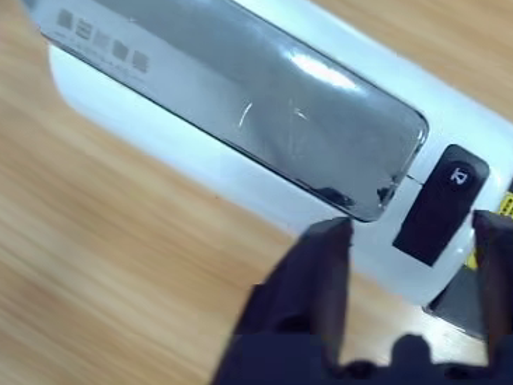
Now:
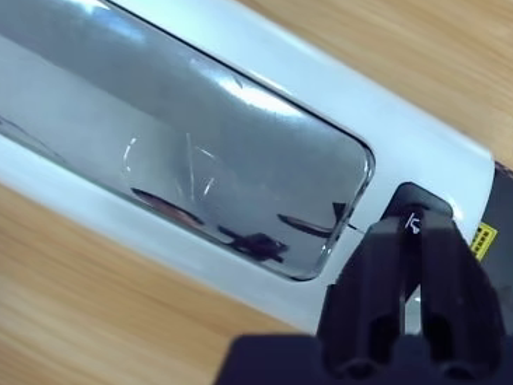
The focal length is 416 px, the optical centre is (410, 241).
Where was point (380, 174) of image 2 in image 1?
[432, 137]
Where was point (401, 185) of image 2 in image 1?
[449, 146]
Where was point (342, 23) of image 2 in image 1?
[391, 36]
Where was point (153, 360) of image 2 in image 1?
[213, 330]
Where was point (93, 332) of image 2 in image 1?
[163, 303]
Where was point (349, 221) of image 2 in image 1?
[407, 173]
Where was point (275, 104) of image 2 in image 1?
[355, 82]
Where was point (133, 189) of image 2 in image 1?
[246, 145]
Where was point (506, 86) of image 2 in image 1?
out of view
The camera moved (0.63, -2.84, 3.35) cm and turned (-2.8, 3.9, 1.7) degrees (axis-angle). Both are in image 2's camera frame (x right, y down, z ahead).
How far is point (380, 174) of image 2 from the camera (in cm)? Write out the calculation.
Same point in image 1: (432, 137)
Lens distortion: small
With the camera's turn undone = (432, 137) rotated by (2.8, -3.9, -1.7) degrees = (400, 115)
Parallax in y = 115 - 174 = -59 px
Pixels from centre = 115 - 241 = -126 px
Depth = (focal length * move down - pixels from centre * move ahead) / parallax = (416 * (-2.84) - (-126) * 3.35) / (-59) = (-1181.44 - (-422.1)) / (-59) = -759.34 / (-59) = 12.9 cm
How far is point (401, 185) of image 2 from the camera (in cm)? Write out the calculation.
Same point in image 1: (449, 146)
Lens distortion: small
With the camera's turn undone = (449, 146) rotated by (2.8, -3.9, -1.7) degrees = (418, 124)
Parallax in y = 124 - 185 = -61 px
Pixels from centre = 124 - 241 = -117 px
Depth = (focal length * move down - pixels from centre * move ahead) / parallax = (416 * (-2.84) - (-117) * 3.35) / (-61) = (-1181.44 - (-391.95)) / (-61) = -789.49 / (-61) = 12.9 cm
